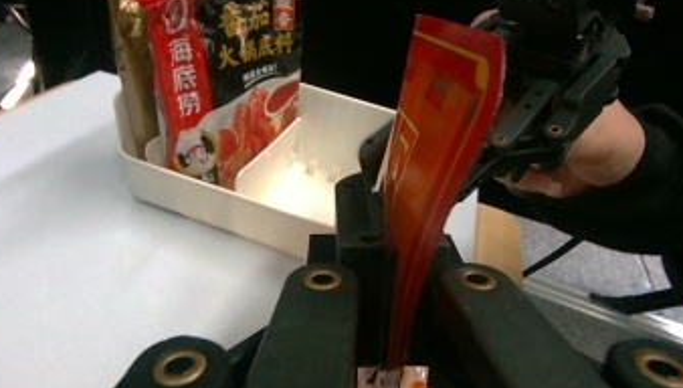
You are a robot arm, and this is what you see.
The surface at column 518, row 164 lies at roughly 19.5 centimetres from the camera.
Out of the surface at column 176, row 106 and the surface at column 322, row 203, the one further from the camera is the surface at column 322, row 203.
Straight-line distance, the surface at column 61, row 253 to the surface at column 67, row 69: 124.8 centimetres.
The depth of the surface at column 61, row 253 is 32.0 centimetres.
